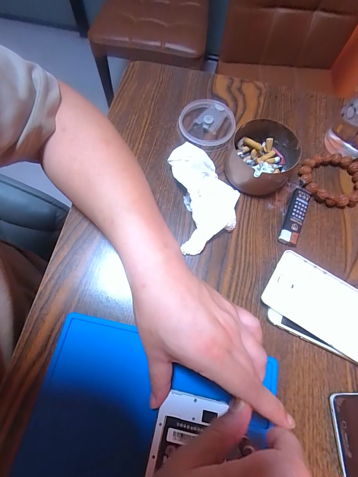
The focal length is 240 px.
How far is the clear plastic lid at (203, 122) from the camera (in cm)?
35.3
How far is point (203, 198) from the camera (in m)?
0.300
